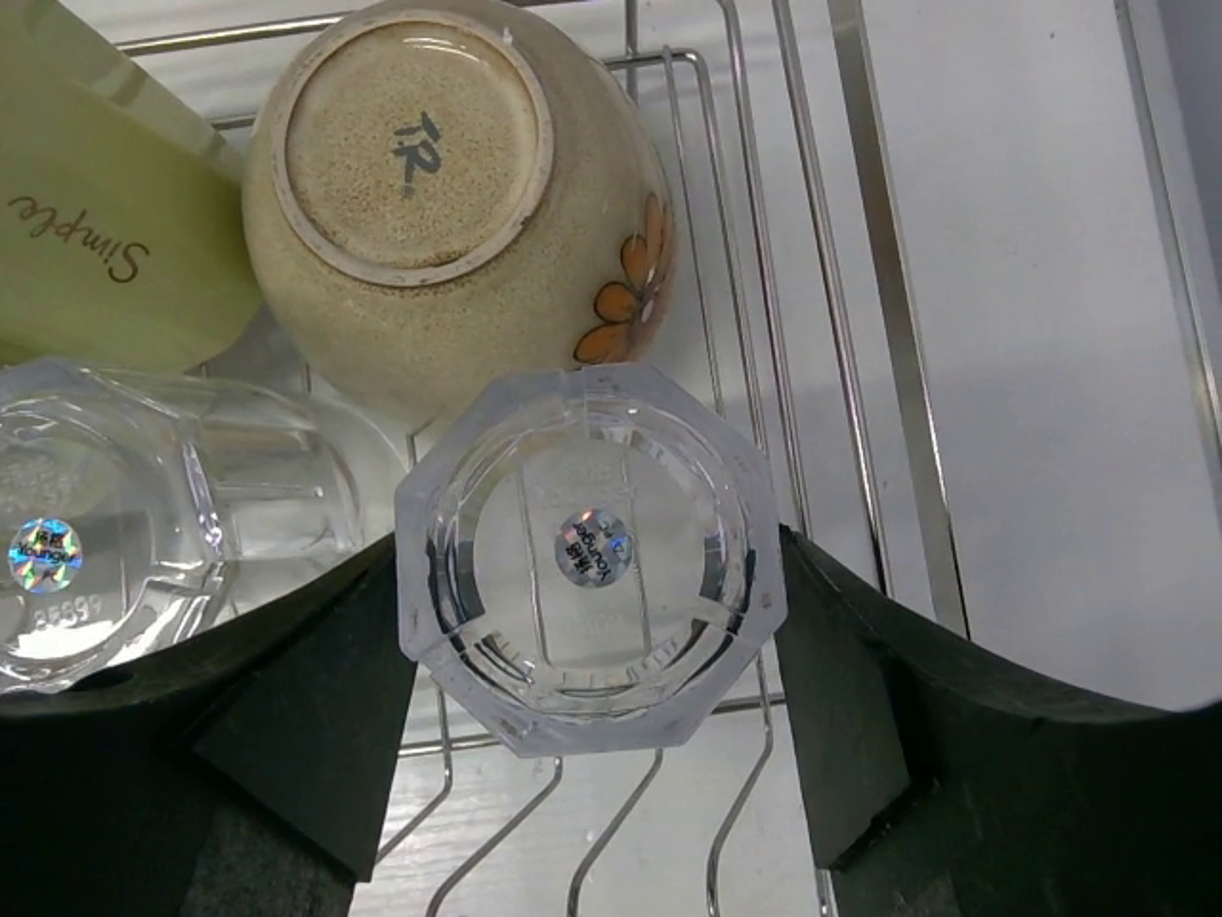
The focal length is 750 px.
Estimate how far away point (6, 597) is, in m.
0.127
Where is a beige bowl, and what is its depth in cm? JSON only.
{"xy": [455, 201], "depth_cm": 15.0}
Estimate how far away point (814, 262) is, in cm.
24.2
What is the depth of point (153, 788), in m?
0.065
